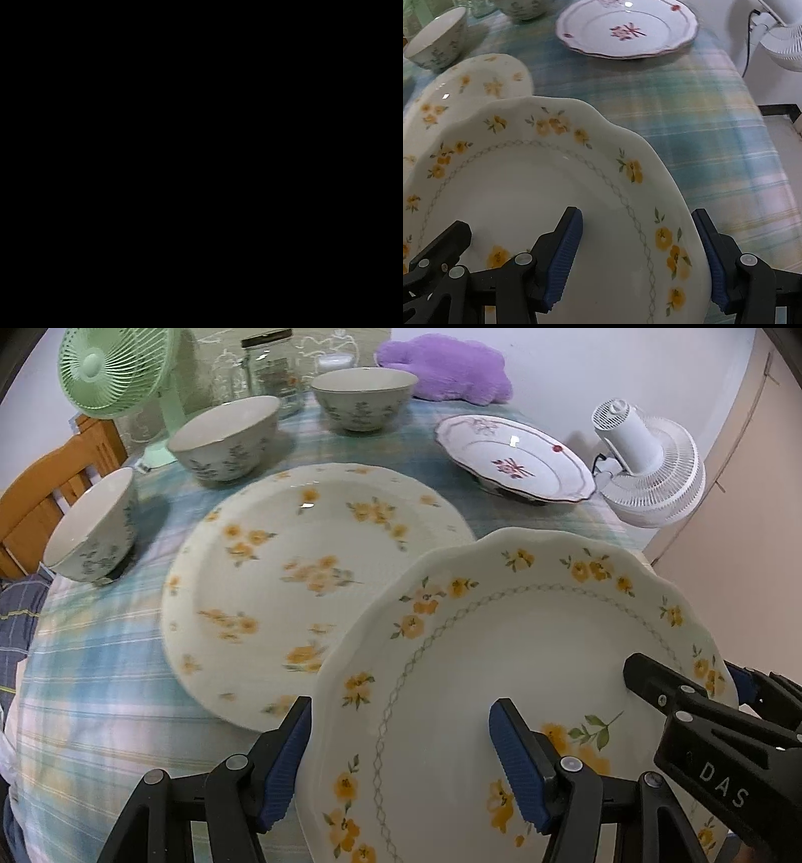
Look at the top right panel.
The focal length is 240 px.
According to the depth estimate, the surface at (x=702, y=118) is 8 inches from the camera.
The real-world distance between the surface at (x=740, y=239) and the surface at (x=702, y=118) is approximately 5 inches.
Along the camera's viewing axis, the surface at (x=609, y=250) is 4 inches out.
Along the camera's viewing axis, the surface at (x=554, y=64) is 11 inches out.
